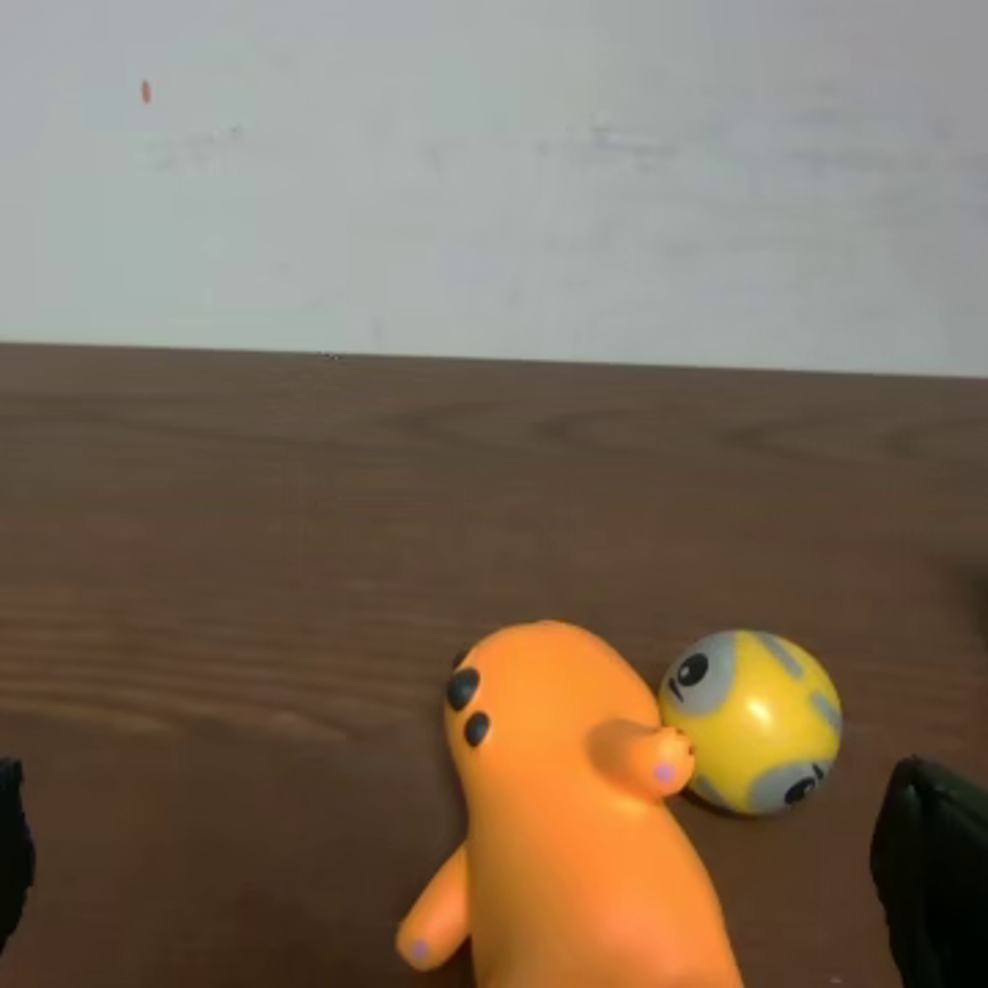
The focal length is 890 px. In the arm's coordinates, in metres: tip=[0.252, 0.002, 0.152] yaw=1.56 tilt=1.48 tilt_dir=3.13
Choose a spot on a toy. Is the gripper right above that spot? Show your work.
Toy: at (747, 690)
Going straight down, the gripper lands: below the picture
Gap right in the picture ≈ 0.102 m
Gap up in the picture ≈ 0.145 m
Picture right, in the arm's axes = (cos(yaw), sin(yaw)) = (cos(1.56), sin(1.56)) = (0.011, 1.000)
Picture up, in the arm's axes = (-sin(yaw), cos(yaw)) = (-1.000, 0.011)
Move = gap right × picture right + gap up × picture up = 0.102 × (0.011, 1.000) + 0.145 × (-1.000, 0.011) = (-0.144, 0.104) m
Target = tip + move = (0.252, 0.002) + (-0.144, 0.104) = (0.108, 0.106) m
Distance to move = √((-0.144)² + 0.104²) = 0.178 m
Lined up (within 0.02 m)? 0.178 ≥ 0.02, so no
